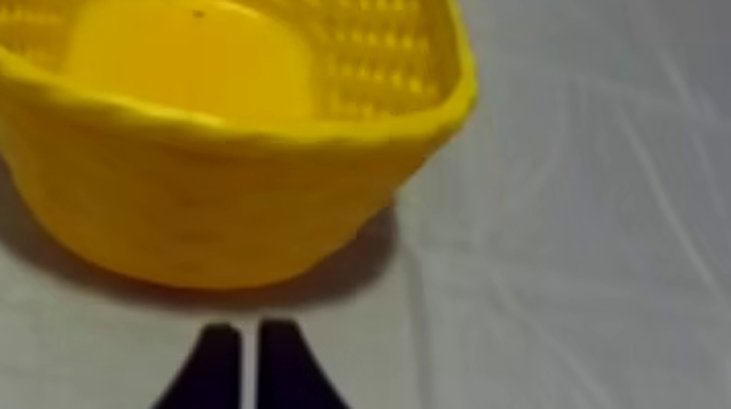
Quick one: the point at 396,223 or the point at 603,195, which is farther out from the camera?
The point at 603,195

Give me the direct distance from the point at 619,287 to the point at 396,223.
12 centimetres

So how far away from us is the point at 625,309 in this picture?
38 centimetres

